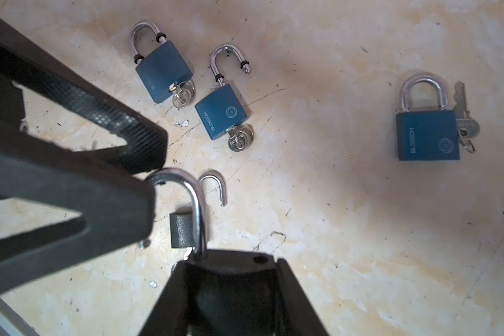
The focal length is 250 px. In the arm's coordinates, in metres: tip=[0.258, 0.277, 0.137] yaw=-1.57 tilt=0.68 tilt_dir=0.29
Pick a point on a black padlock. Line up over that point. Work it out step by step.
Black padlock: pixel (230, 303)
Spot straight below the gripper: (224, 278)
Offset right in the picture ≈ 0.005 m
Offset up in the picture ≈ -0.004 m
Picture right, in the arm's axes = (cos(yaw), sin(yaw)) = (cos(-1.57), sin(-1.57)) = (0.001, -1.000)
Picture up, in the arm's axes = (-sin(yaw), cos(yaw)) = (1.000, 0.001)
Move = offset right · picture right + offset up · picture up = 0.005 · (0.001, -1.000) + (-0.004) · (1.000, 0.001) = (-0.004, -0.005) m
Goal = tip + move = (0.258, 0.277) + (-0.004, -0.005) = (0.254, 0.272) m
Distance to move = √((-0.004)² + (-0.005)²) = 0.006 m
Lined up already (within 0.02 m)? 0.006 < 0.02, so yes
